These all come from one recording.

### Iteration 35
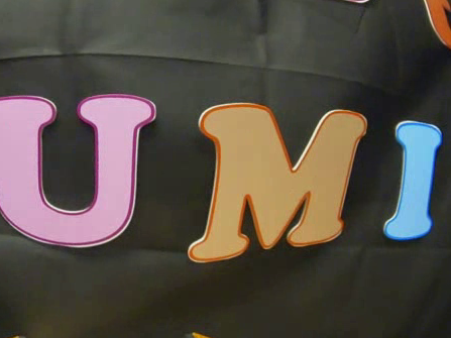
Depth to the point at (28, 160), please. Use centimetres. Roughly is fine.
46
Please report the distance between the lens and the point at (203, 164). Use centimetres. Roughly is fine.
52
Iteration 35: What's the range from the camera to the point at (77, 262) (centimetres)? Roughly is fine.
50

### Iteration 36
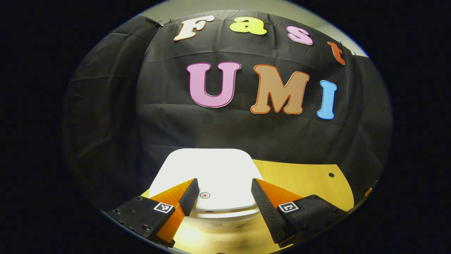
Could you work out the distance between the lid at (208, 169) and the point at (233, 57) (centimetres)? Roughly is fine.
61
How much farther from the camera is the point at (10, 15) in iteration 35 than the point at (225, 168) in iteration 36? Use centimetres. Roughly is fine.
22
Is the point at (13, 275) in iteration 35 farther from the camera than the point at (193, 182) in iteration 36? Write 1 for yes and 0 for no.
1
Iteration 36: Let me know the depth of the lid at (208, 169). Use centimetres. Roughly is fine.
19
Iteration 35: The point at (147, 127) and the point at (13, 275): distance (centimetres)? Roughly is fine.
41
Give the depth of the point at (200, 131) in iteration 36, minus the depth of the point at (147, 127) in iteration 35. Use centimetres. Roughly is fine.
20
